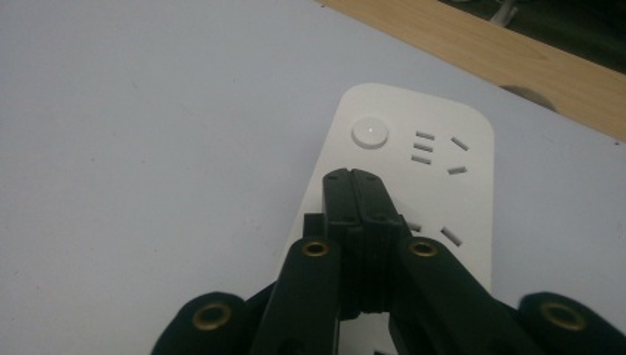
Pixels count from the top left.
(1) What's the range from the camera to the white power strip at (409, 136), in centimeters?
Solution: 13.2
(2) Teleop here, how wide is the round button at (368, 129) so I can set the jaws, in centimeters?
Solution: 1.4
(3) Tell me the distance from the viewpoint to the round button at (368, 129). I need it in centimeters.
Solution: 13.1
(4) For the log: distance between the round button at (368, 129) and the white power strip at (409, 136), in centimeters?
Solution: 1.7
